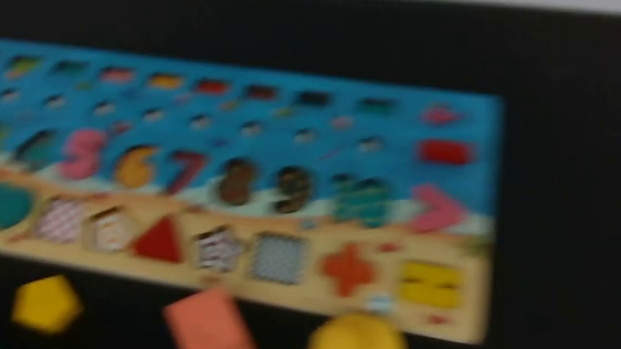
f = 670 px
Q1. In the actual world, the yellow block near (48,306) is how far from the teal heart near (8,202) in mm? Answer in a sentence.
A1. The segment joining the yellow block near (48,306) and the teal heart near (8,202) has a length of 84mm.

Q2. Would a 20mm slot accommodate the yellow block near (48,306) widthwise?
A2. no

Q3. Tell me how far into the scene the teal heart near (8,202) sits, measured from the camera. Give it in mm. Answer in a sentence.
A3. The range from the camera to the teal heart near (8,202) is 436mm.

